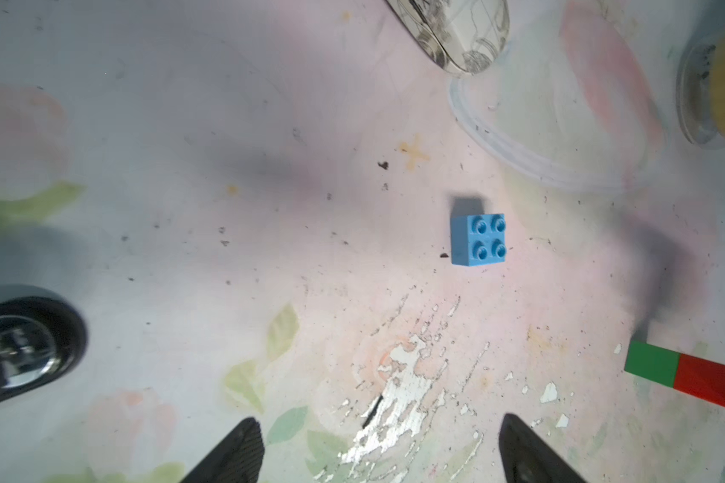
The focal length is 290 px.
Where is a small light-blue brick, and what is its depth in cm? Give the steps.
Location: (478, 238)
Endpoints: (450, 241), (505, 239)
Apparent size = √((505 − 450)² + (241 − 239)²) = 55 px
Physical size ≈ 3.8 cm
Depth = focal length × physical size ÷ apparent size = 290 × 3.8 ÷ 55 = 20.0 cm
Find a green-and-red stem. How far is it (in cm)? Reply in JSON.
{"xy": [706, 379], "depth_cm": 24.3}
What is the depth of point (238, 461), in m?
0.08
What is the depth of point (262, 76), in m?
0.16
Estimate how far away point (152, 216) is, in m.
0.14
